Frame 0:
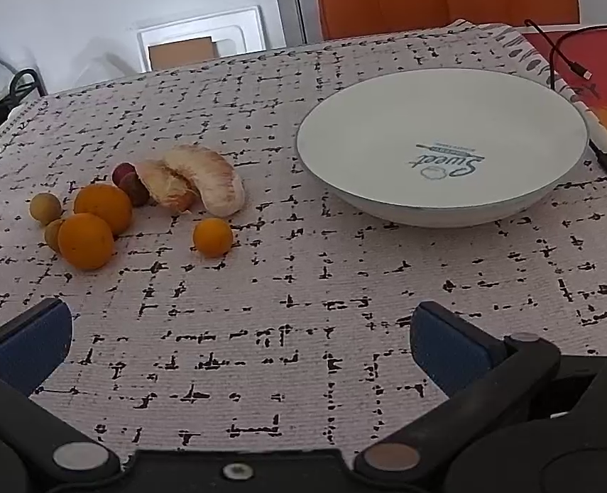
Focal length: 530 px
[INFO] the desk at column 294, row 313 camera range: 28.9 cm
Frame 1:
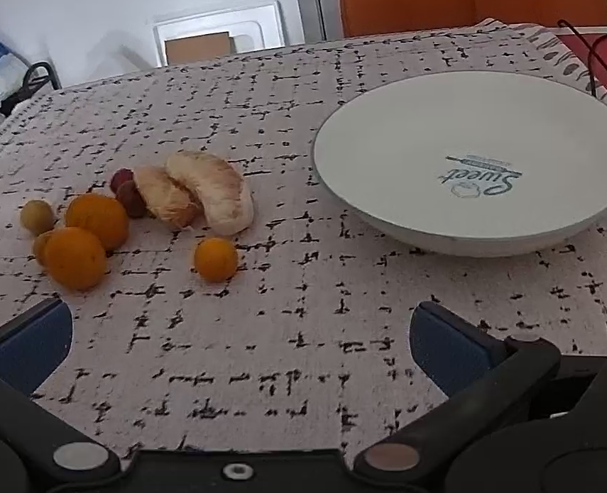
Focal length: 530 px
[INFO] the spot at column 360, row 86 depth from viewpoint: 48.1 cm
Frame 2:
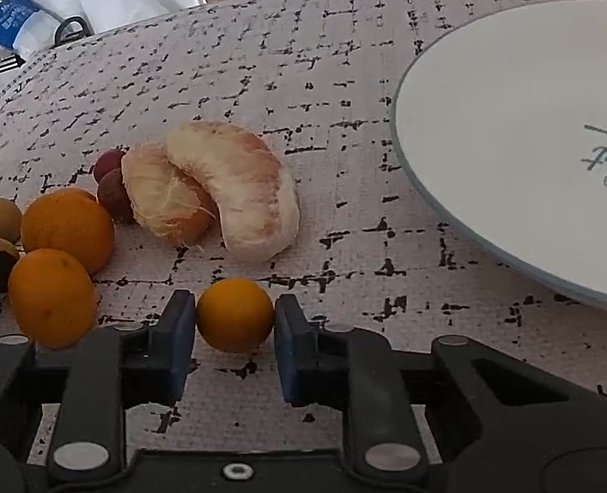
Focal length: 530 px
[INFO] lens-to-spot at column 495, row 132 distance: 21.8 cm
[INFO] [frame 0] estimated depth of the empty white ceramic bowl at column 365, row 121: 41.4 cm
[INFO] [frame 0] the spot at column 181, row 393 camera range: 25.5 cm
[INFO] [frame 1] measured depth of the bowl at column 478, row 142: 36.2 cm
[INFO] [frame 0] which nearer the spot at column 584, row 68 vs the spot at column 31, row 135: the spot at column 584, row 68
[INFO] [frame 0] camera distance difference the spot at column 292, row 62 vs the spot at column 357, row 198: 30.9 cm
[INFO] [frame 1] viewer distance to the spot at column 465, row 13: 81.0 cm
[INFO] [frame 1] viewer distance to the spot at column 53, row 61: 187.1 cm
